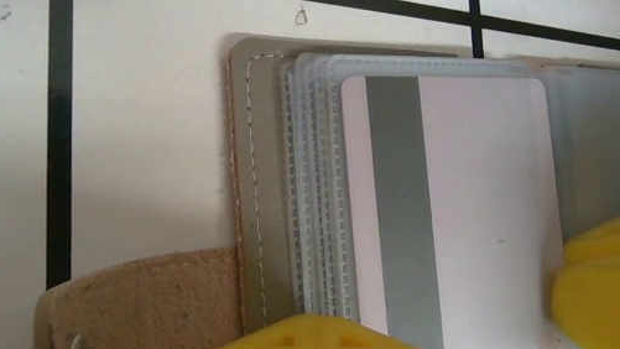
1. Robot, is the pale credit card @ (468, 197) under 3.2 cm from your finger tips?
No.
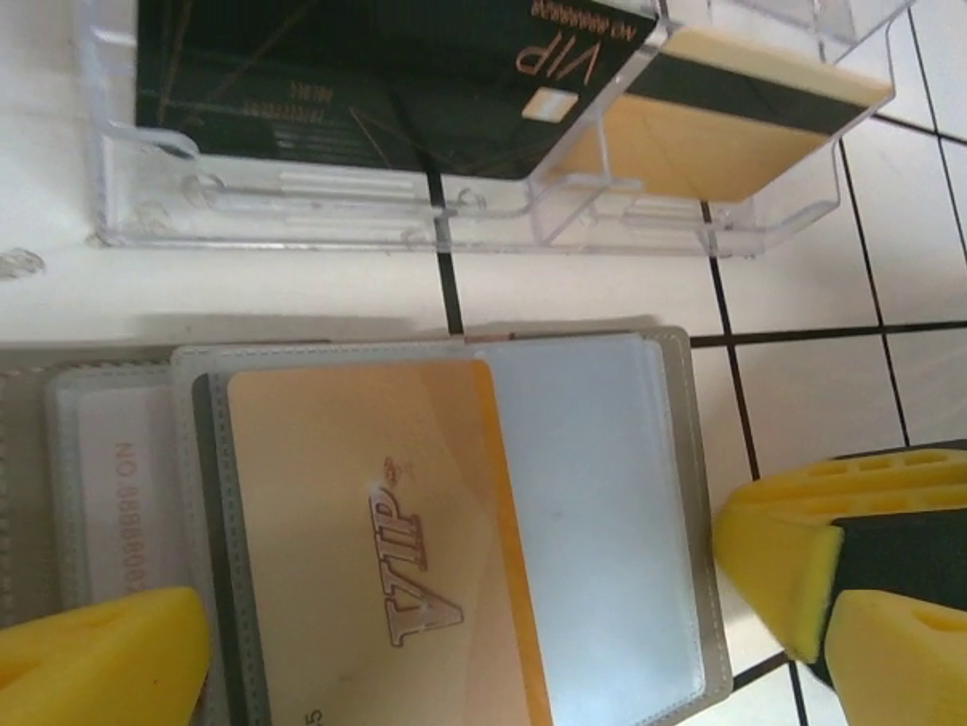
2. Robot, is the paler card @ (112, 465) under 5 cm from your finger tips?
No.
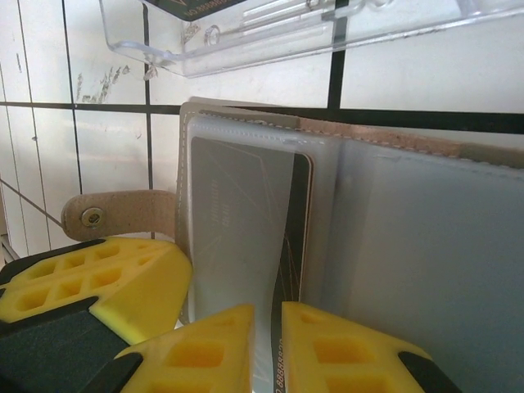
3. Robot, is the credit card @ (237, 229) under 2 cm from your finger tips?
No.
